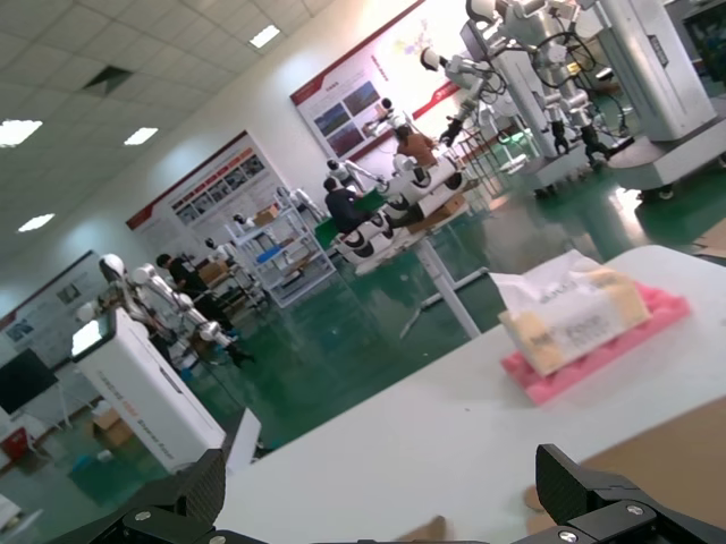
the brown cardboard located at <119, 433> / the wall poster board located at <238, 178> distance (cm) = 369
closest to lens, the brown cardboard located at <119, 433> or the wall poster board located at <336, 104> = brown cardboard
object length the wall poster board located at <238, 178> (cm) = 222
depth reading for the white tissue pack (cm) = 57
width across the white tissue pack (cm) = 16
